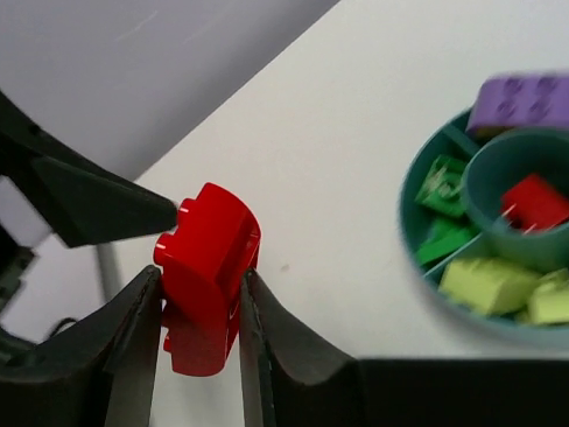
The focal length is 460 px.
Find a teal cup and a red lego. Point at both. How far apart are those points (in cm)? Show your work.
Teal cup: pixel (553, 154), depth ≈ 24.6 cm
Red lego: pixel (205, 257), depth ≈ 12.6 cm
Gap across the image ≈ 19.1 cm
Depth gap = 24.6 - 12.6 = 12.0 cm
Total distance = √(gap across the image² + depth gap²) = √(19.1² + 12.0²) = 22.6 cm
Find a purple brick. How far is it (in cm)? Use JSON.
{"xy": [550, 99], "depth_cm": 24.0}
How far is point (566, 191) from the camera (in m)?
0.25
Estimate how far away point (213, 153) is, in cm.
56.9
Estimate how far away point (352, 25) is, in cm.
50.5
